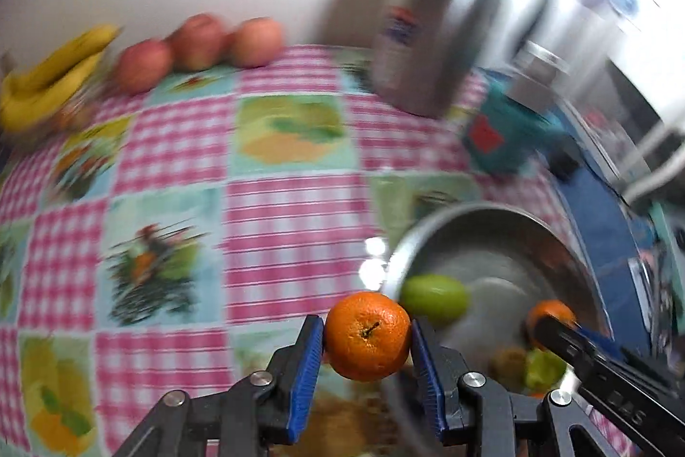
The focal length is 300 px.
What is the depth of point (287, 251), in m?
0.221
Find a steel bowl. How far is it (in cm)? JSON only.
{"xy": [509, 259], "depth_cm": 26.1}
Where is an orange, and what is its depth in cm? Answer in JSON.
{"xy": [367, 330], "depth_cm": 10.3}
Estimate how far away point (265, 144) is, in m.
0.258
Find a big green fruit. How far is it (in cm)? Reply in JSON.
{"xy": [440, 298], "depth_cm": 19.3}
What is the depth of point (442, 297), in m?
0.194
